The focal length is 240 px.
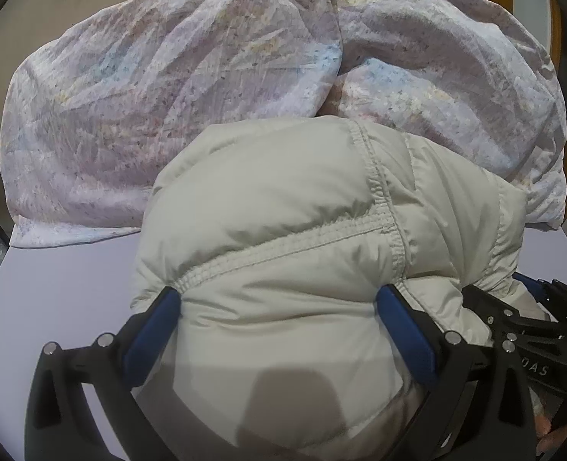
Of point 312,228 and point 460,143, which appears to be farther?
point 460,143

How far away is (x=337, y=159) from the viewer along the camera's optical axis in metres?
0.11

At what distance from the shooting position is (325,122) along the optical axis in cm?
12.4

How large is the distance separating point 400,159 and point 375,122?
97 millimetres

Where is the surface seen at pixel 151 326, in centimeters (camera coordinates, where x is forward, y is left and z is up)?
(7.8, 5.2, -3.8)

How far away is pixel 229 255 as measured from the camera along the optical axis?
0.328 feet

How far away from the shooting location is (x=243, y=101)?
0.19 m

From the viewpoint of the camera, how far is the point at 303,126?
0.12m

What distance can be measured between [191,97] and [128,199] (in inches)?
4.99

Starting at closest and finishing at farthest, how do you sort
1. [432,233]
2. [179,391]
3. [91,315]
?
1. [179,391]
2. [432,233]
3. [91,315]

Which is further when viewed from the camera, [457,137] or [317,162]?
[457,137]

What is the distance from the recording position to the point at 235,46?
16.5 cm

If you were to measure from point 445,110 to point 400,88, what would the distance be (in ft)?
0.19

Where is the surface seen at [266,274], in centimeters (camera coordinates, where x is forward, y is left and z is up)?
(9.5, 0.7, -1.8)

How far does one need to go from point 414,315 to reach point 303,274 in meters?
0.05

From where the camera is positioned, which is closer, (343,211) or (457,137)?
(343,211)

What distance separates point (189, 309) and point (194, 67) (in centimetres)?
19.8

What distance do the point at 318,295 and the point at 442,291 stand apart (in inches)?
2.95

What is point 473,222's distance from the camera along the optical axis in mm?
122

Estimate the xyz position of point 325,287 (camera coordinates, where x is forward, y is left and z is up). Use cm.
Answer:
(9.7, -1.8, -2.4)

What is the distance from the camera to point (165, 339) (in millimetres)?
86

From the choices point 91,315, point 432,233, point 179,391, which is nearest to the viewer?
point 179,391

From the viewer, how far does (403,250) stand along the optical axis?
0.10 meters
